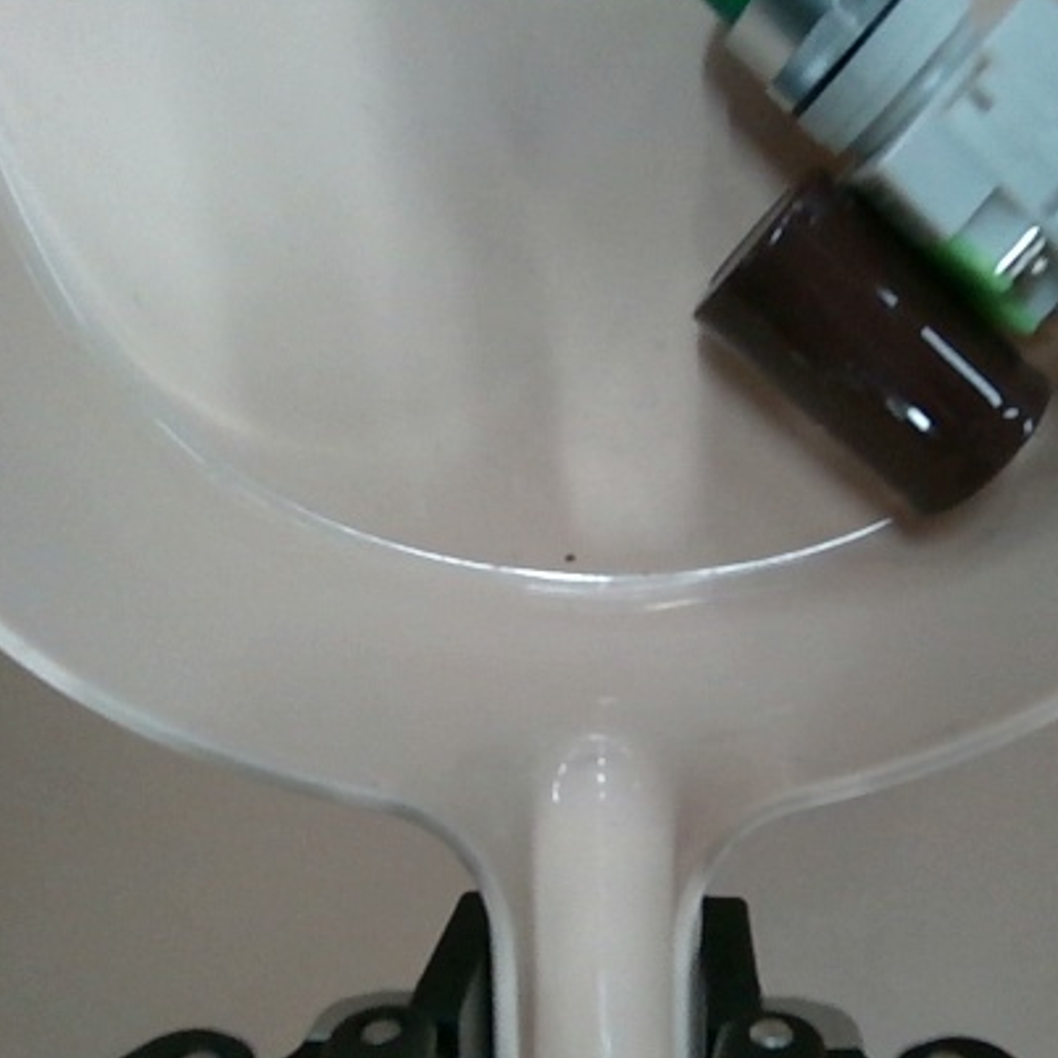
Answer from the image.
Is the dark cylinder located at (880,385) small enough across to fit a 1 cm opening? True or false?
False
Estimate how far from the lens the white-and-green component located at (972,122) is.
Approximately 16.2 cm
Give me the range from the camera to the dark cylinder located at (880,385).
Approximately 17.3 cm
